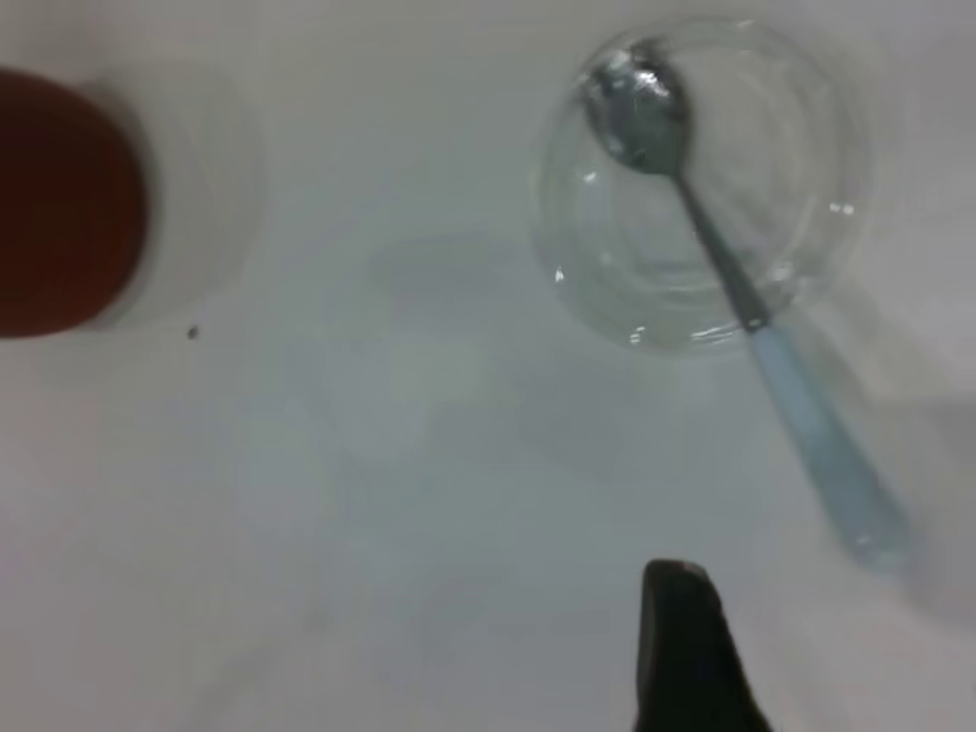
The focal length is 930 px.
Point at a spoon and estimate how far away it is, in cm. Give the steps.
Pixel: (632, 92)
Edges: (609, 52), (874, 566)
Size in the image = √((874 - 609)² + (566 - 52)²) = 578 px
Actual size ≈ 15.7 cm
Depth = focal length × actual size / size in the image = 930 × 15.7 / 578 = 25.3 cm
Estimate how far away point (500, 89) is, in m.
0.28
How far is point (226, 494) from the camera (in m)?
0.34
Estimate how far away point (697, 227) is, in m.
0.26
